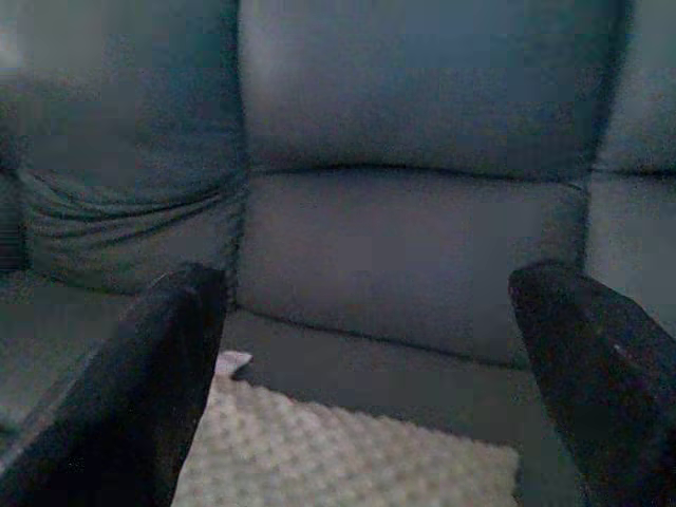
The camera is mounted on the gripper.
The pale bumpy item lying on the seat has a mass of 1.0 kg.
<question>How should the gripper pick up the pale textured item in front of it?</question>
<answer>Pinch an edge gently and lift slowly</answer>
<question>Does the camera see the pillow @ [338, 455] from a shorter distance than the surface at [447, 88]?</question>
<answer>Yep.</answer>
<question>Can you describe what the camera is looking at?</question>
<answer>The camera faces a dark bluish-grey couch with padded back sections, some of it wrinkled on the left. A pale, bumpy-textured item lies on the seat with a small whitish piece by its corner. Two dark gripper fingers reach in from the left and right sides.</answer>
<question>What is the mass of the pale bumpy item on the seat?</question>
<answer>Its mass is 1.0 kg.</answer>
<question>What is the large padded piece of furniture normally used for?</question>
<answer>Sitting or lounging</answer>
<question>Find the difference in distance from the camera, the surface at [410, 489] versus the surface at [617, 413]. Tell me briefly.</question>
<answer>12.7 inches farther.</answer>
